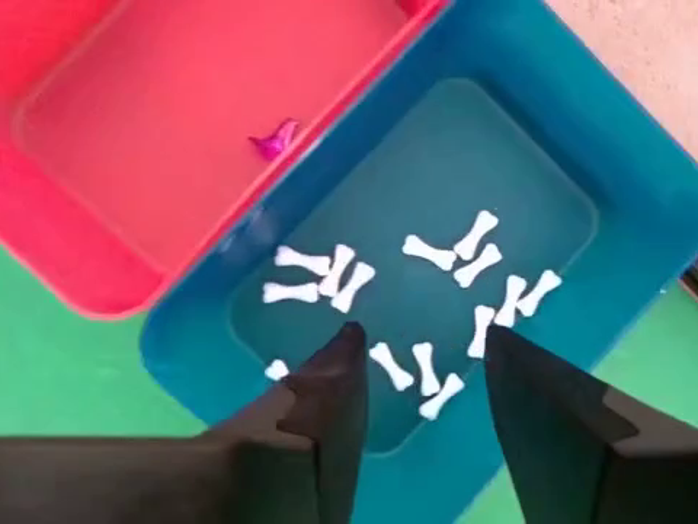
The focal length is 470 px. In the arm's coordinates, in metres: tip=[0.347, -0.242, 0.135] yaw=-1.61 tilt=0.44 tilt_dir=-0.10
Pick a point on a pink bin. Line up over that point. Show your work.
Pink bin: at (134, 101)
Spot straight below the gripper: (397, 321)
Offset right in the picture ≈ -0.122 m
Offset up in the picture ≈ 0.101 m
Picture right, in the arm's axes = (cos(yaw), sin(yaw)) = (cos(-1.61), sin(-1.61)) = (-0.039, -0.999)
Picture up, in the arm's axes = (-sin(yaw), cos(yaw)) = (0.999, -0.039)
Move = offset right × picture right + offset up × picture up = -0.122 × (-0.039, -0.999) + 0.101 × (0.999, -0.039) = (0.106, 0.118) m
New position = tip + move = (0.347, -0.242) + (0.106, 0.118) = (0.453, -0.124) m
Distance to move = √(0.106² + 0.118²) = 0.159 m
Lined up already (within 0.02 m)? 0.159 ≥ 0.02, so no
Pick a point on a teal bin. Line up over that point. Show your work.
Teal bin: at (599, 219)
Spot straight below the gripper: (397, 321)
Offset right in the picture ≈ 0.095 m
Offset up in the picture ≈ 0.049 m
Picture right, in the arm's axes = (cos(yaw), sin(yaw)) = (cos(-1.61), sin(-1.61)) = (-0.039, -0.999)
Picture up, in the arm's axes = (-sin(yaw), cos(yaw)) = (0.999, -0.039)
Move = offset right × picture right + offset up × picture up = 0.095 × (-0.039, -0.999) + 0.049 × (0.999, -0.039) = (0.045, -0.097) m
New position = tip + move = (0.347, -0.242) + (0.045, -0.097) = (0.392, -0.339) m
Distance to move = √(0.045² + (-0.097)²) = 0.107 m
Lined up already (within 0.02 m)? 0.107 ≥ 0.02, so no
